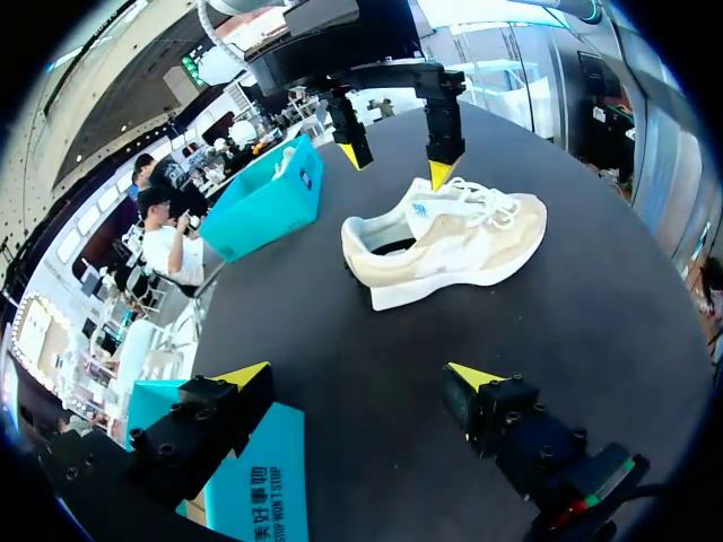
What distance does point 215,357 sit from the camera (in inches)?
16.06

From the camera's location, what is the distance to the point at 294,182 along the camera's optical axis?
0.490 meters

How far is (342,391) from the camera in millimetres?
273

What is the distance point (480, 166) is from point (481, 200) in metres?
0.264

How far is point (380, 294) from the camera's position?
0.996 ft

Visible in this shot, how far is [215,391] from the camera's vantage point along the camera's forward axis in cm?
6.5

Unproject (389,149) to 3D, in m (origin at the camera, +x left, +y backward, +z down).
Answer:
(-0.090, -0.646, -0.384)

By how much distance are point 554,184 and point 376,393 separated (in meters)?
0.472

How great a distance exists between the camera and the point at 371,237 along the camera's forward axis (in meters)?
0.313

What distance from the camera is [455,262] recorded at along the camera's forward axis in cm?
25.7

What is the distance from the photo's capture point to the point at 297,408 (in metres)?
0.279

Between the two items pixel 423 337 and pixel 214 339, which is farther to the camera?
pixel 214 339

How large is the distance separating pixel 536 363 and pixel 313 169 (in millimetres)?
691

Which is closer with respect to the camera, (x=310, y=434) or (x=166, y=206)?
(x=310, y=434)

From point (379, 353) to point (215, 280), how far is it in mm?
1522

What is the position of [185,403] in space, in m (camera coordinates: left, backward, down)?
(0.058, -0.056, 0.043)

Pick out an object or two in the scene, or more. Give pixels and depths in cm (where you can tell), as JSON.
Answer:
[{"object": "teal shoebox", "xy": [266, 200], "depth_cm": 48.4}, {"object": "black table", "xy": [633, 328]}]
